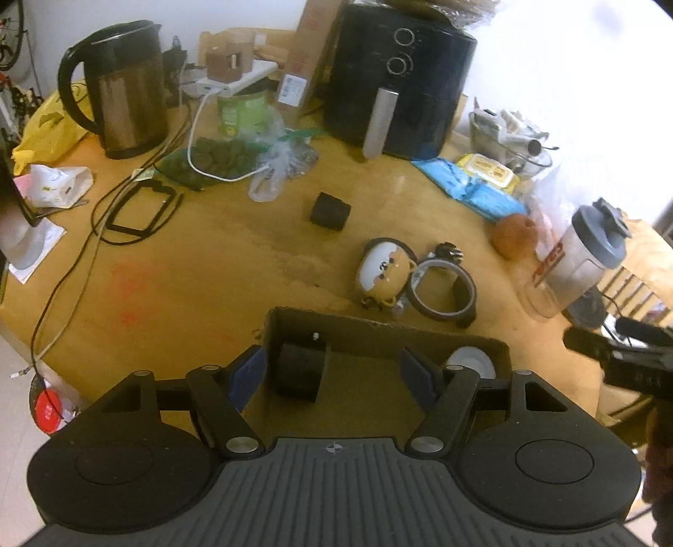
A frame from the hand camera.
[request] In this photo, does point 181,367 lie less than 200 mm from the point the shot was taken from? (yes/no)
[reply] no
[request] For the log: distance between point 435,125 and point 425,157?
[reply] approx. 74 mm
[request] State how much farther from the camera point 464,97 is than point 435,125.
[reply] approx. 91 mm
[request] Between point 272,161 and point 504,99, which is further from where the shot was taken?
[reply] point 504,99
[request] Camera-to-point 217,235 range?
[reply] approx. 401 mm
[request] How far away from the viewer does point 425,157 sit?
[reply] approx. 577 mm
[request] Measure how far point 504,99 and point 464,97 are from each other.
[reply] approx. 172 mm
